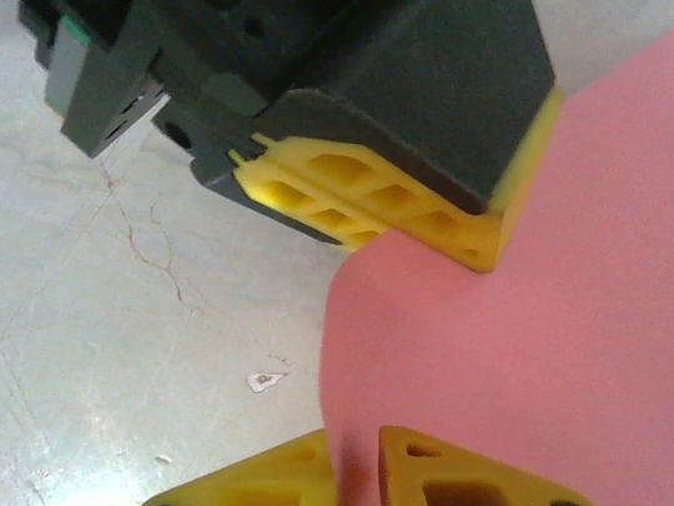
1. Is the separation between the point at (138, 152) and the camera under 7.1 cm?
No
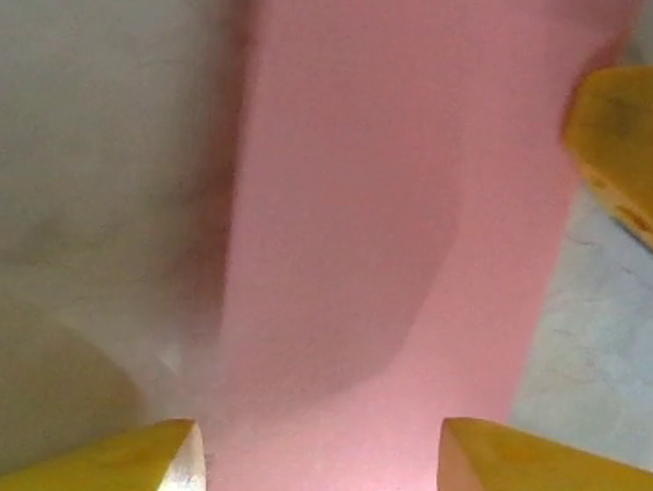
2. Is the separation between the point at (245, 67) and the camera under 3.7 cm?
No
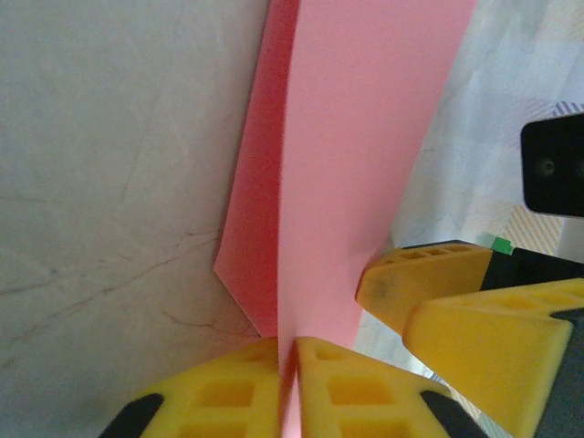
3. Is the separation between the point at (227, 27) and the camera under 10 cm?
Yes
